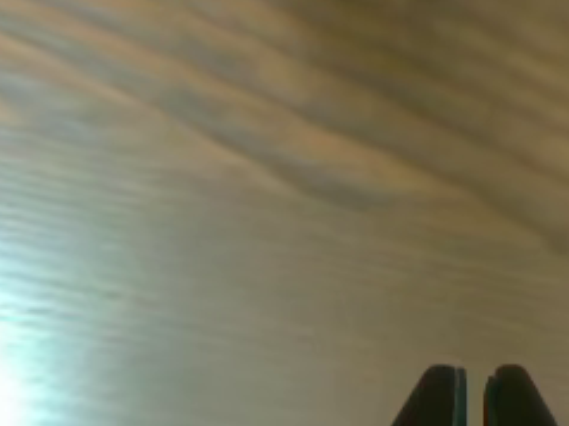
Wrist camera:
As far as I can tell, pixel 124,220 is 23.0 cm from the camera.
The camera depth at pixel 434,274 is 24.5 cm.
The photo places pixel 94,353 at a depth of 23.6 cm.
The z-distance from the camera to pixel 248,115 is 22.8 cm.
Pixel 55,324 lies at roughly 23.4 cm from the camera.
